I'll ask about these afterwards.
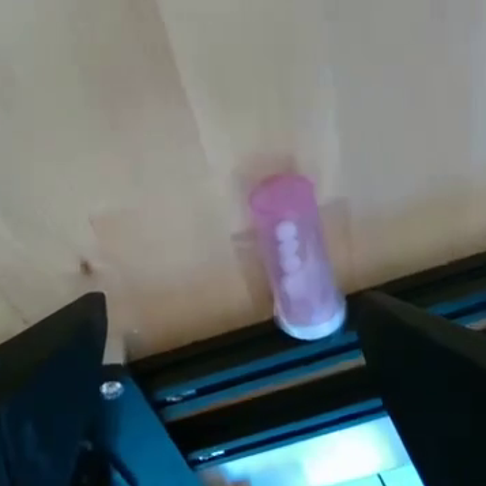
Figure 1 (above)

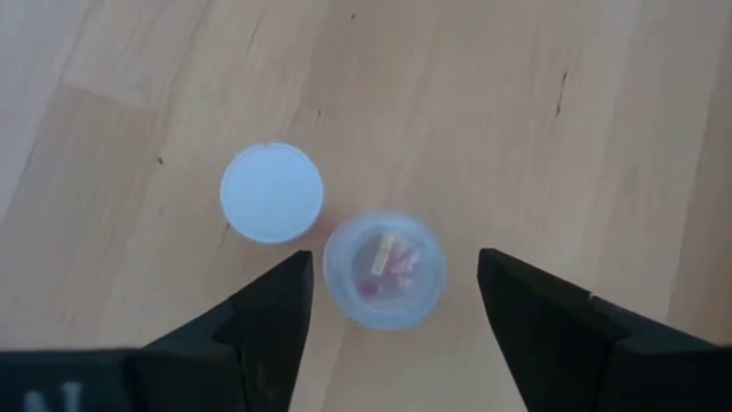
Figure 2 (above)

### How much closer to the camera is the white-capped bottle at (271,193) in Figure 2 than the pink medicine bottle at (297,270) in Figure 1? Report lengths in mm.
82 mm

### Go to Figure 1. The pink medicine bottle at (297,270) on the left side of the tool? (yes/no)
no

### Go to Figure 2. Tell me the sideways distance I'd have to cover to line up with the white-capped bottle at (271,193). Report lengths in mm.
left by 35 mm

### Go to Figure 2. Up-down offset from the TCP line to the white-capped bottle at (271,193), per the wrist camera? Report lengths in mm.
up by 25 mm

